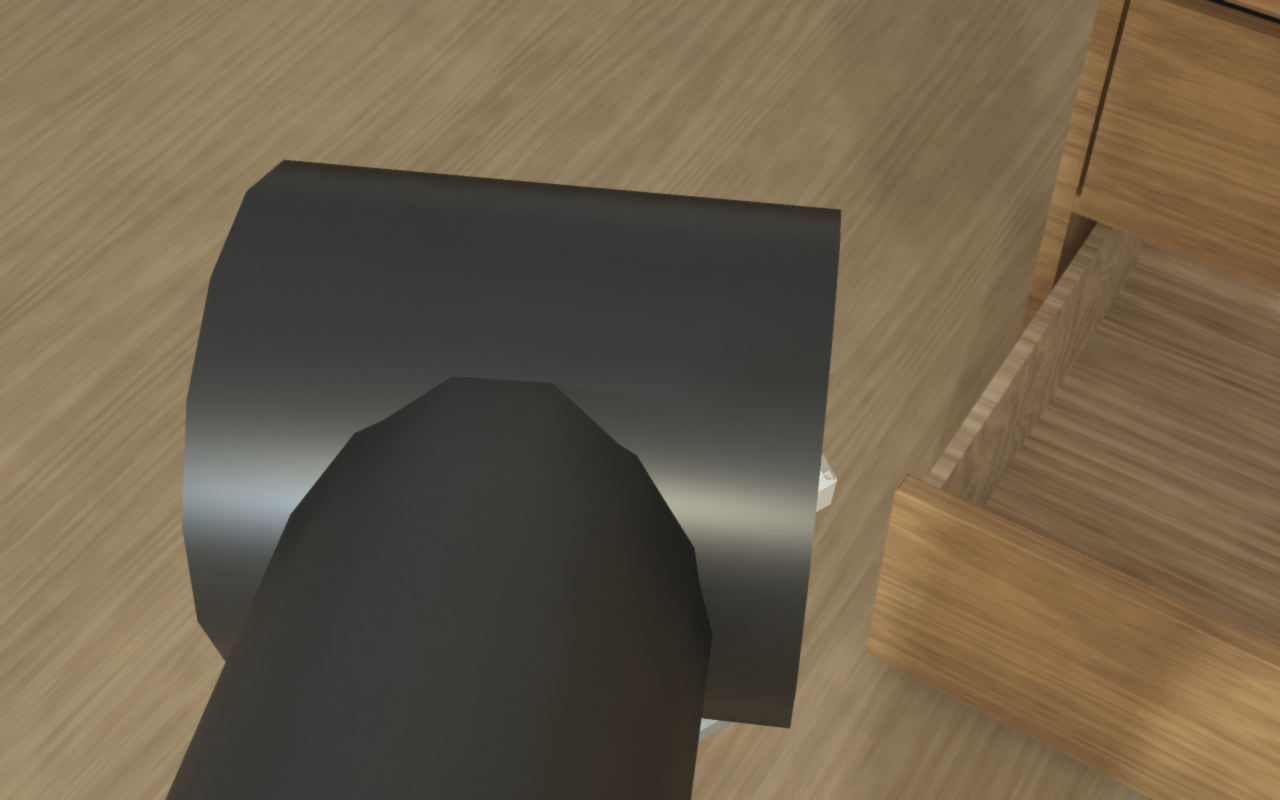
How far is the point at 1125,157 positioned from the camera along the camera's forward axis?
0.790 meters

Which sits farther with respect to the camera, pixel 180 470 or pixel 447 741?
pixel 180 470

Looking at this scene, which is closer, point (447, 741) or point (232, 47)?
point (447, 741)

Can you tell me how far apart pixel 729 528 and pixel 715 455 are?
0.012 metres

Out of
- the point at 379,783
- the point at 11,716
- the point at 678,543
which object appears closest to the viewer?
the point at 379,783

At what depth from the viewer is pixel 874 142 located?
1091 mm

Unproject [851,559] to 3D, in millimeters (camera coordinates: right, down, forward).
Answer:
(107, 81, 873)

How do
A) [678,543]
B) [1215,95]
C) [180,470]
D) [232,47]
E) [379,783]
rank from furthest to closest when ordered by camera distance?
[232,47] → [180,470] → [1215,95] → [678,543] → [379,783]

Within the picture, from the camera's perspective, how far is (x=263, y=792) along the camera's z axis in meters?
0.211

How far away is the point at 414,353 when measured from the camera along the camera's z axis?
0.907ft

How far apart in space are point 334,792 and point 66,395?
31.11 inches

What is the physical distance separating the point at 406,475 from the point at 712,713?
3.06 inches

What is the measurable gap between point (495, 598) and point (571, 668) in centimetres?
1.4

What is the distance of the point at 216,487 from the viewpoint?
0.278 metres

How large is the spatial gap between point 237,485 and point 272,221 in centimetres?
4.6

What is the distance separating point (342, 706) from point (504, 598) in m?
0.028

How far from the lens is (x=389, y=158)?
1079mm

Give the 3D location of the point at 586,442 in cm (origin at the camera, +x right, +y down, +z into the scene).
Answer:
(-0.8, 0.7, 26.7)

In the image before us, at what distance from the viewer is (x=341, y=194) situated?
29.7cm

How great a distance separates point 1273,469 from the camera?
0.895 metres

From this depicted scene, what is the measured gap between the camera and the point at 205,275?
1.009 meters

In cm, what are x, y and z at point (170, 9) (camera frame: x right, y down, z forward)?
(-32.2, -26.8, 118.3)

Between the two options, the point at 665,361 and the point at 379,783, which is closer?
the point at 379,783
